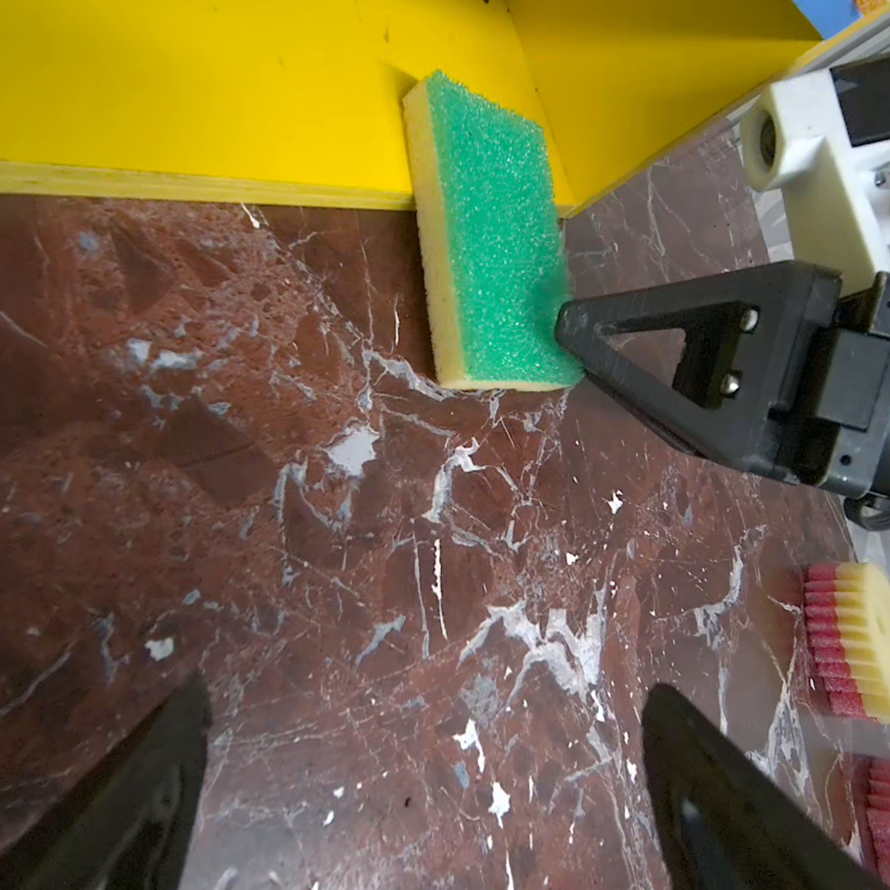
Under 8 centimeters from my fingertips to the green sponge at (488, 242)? No.
